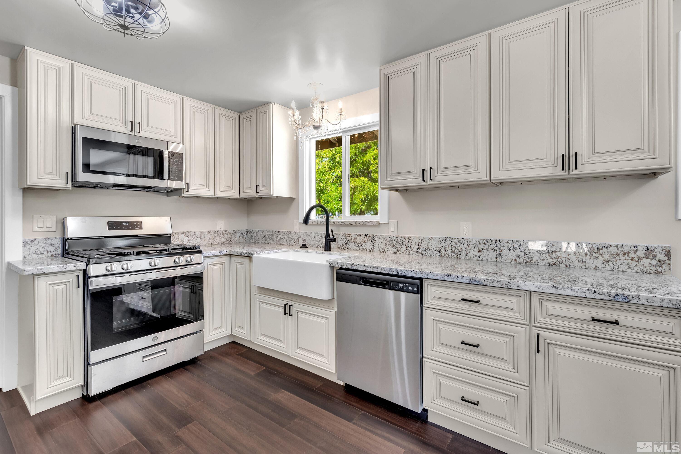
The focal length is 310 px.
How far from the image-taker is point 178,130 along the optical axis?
9.64ft

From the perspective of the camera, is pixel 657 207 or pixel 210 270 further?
pixel 210 270

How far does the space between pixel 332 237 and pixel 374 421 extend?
1.57m

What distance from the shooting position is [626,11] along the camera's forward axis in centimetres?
158

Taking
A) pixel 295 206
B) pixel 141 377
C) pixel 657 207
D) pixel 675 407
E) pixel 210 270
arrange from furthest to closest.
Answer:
pixel 295 206 > pixel 210 270 > pixel 141 377 > pixel 657 207 > pixel 675 407

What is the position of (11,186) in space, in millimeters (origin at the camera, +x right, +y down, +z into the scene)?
(-2300, -285, 2199)

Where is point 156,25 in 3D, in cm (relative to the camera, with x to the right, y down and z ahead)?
(-107, -117, 183)

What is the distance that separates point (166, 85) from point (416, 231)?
2488 mm

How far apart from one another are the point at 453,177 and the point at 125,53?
242 cm

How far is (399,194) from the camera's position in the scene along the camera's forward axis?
2.66m

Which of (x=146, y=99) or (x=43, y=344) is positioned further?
(x=146, y=99)

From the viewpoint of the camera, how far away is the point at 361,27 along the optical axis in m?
1.93

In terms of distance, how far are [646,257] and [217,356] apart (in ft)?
10.2

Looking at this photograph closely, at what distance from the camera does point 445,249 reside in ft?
7.84

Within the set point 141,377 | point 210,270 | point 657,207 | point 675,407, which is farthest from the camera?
point 210,270

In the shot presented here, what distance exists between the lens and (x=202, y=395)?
7.01 feet

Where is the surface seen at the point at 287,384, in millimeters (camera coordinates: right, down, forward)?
(-382, 1145, 2283)

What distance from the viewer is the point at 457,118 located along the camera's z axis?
6.79 feet

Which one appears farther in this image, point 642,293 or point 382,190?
point 382,190

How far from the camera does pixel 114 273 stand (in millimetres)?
2168

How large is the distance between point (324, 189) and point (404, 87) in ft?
4.43

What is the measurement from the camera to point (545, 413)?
1.48 meters

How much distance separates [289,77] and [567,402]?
9.10 ft
